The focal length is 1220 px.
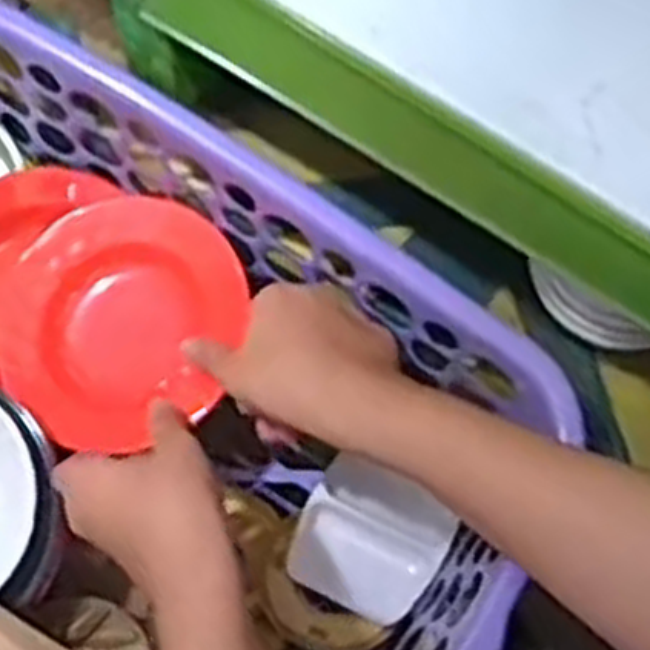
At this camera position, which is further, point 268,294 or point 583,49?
point 268,294

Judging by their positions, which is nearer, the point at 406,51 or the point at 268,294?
the point at 406,51

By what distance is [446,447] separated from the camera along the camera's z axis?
501 mm

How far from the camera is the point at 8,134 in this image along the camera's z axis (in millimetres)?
694

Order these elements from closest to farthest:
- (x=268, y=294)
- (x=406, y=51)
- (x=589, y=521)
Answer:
(x=589, y=521), (x=406, y=51), (x=268, y=294)

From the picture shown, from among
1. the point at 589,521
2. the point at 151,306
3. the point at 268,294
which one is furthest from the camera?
the point at 151,306

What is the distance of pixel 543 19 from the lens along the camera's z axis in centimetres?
52.0

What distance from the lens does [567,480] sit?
0.475 m

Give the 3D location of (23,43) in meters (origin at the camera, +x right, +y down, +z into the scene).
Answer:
(-0.150, -0.139, 0.608)

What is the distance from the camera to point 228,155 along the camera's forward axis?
1.949 feet

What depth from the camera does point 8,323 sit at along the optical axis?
64.6cm

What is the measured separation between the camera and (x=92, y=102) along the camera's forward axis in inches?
24.60

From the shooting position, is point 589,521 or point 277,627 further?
point 277,627

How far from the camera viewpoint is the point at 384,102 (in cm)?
52.2

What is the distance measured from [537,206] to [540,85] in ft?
0.159

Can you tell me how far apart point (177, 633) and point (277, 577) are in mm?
164

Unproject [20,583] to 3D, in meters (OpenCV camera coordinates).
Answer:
(-0.157, 0.133, 0.609)

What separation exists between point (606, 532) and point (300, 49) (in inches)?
9.39

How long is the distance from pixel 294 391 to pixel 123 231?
0.164 metres

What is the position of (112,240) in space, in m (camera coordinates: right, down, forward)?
(-0.114, -0.045, 0.651)

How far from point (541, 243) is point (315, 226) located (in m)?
0.116

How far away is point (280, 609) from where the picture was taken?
63.8cm

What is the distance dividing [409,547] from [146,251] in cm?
21.2
